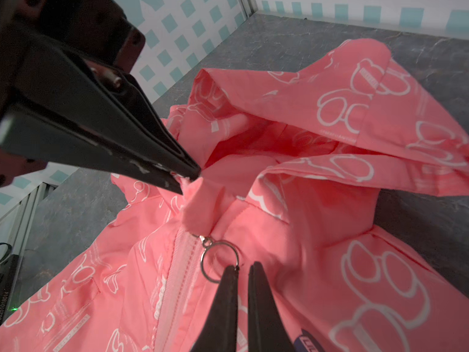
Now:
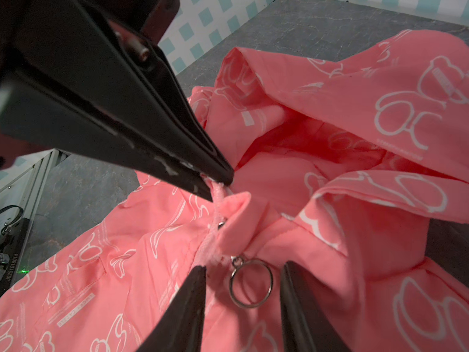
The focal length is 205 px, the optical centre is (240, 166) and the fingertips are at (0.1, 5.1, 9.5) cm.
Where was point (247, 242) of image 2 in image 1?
[210, 223]
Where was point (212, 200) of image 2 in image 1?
[182, 193]
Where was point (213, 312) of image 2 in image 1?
[195, 294]
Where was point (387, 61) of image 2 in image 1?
[331, 67]
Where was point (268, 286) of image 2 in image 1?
[235, 262]
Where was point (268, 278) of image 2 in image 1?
[234, 256]
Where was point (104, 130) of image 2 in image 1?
[87, 143]
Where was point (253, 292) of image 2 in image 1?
[224, 269]
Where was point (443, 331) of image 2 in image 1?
[379, 276]
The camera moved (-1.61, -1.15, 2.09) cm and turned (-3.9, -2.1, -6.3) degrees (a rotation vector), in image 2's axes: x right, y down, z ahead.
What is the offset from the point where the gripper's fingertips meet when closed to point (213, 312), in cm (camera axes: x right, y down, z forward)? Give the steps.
In image 1: (195, 294)
Lens distortion: small
With the camera's turn undone = (195, 294) rotated by (3.9, 2.1, 6.3) degrees = (192, 269)
Disparity in y = 269 - 312 = -43 px
Pixels from centre = 269 - 166 = 103 px
Depth = (focal length * move down - pixels from centre * move ahead) / disparity = (205 * (-1.15) - 103 * 2.09) / (-43) = (-235.75 - 215.27) / (-43) = -451.02 / (-43) = 10.5 cm
Right of the camera ≈ -1.4 cm
Down from the camera ≈ 7.0 cm
From the fingertips = (right, down, depth) - fingertips = (-1.4, 7.0, 10.5) - (0.1, 5.1, 9.5) = (-1.5, 1.9, 1.0) cm
Would the fingertips close on that exact spot? no
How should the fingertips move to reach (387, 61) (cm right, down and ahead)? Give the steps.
In image 1: (331, 67)
Lens distortion: small, but non-square pixels can throw off triangulation
Depth ≈ 19.5 cm
Right of the camera ≈ 14.1 cm
Down from the camera ≈ -9.3 cm
From the fingertips = (right, down, depth) - fingertips = (14.1, -9.3, 19.5) - (0.1, 5.1, 9.5) = (14.0, -14.4, 10.0) cm
Would the fingertips close on that exact spot? no
